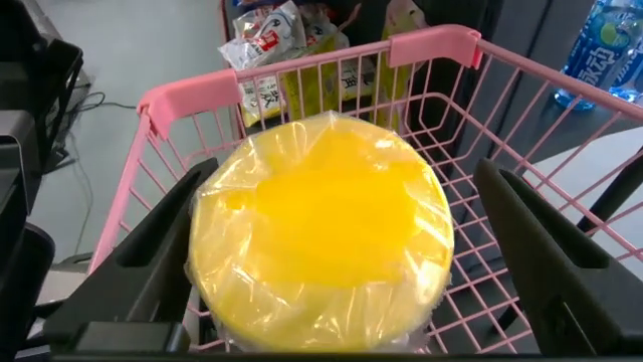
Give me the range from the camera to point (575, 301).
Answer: about 71 mm
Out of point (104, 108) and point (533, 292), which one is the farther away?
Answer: point (104, 108)
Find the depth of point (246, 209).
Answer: about 82 mm
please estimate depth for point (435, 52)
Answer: about 314 mm
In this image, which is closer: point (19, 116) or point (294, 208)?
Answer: point (294, 208)
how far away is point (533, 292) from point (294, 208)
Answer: about 66 mm
